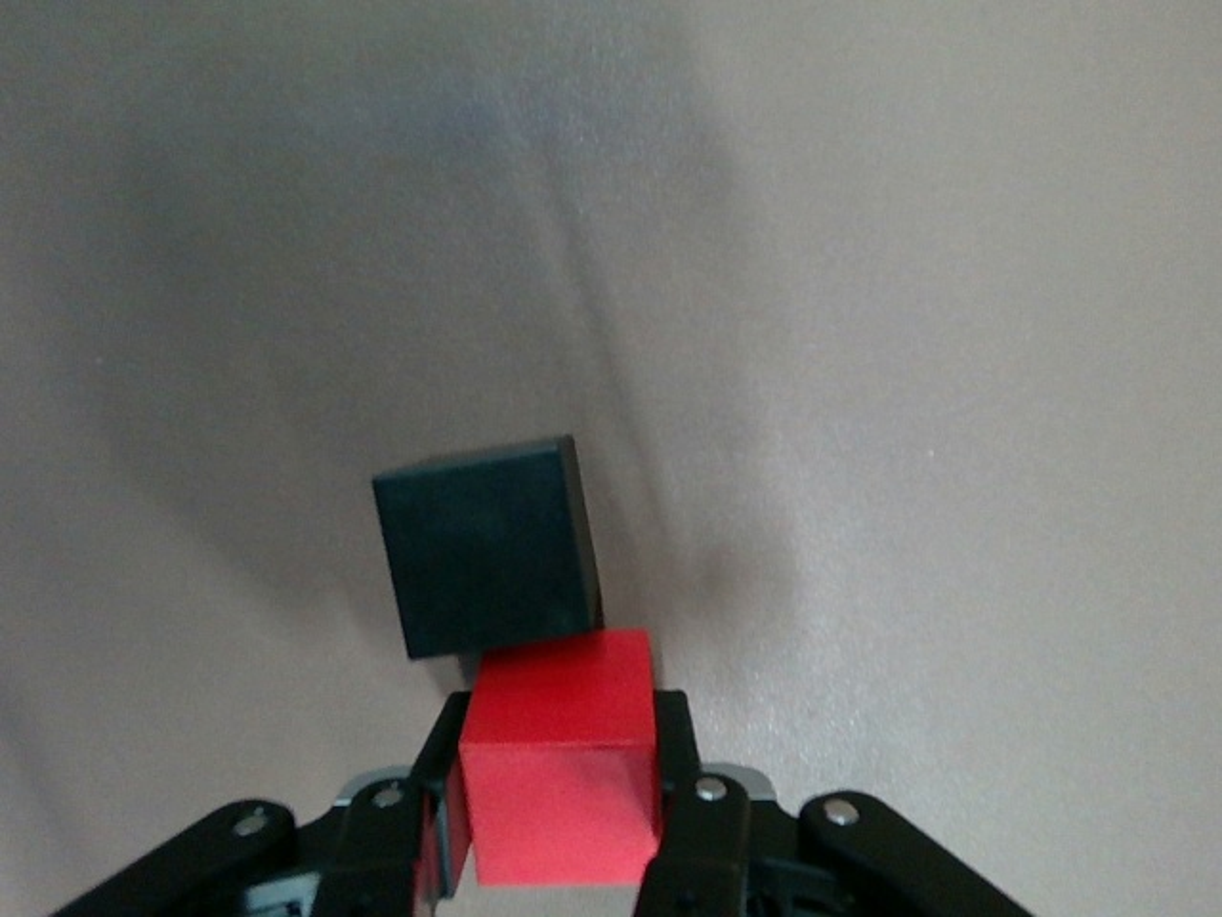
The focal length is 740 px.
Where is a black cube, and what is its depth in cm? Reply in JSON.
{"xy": [489, 541], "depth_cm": 12.1}
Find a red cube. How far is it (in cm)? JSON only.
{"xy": [562, 772], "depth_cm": 12.7}
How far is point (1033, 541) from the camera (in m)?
0.161
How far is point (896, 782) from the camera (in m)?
0.167
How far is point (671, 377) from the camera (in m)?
0.160
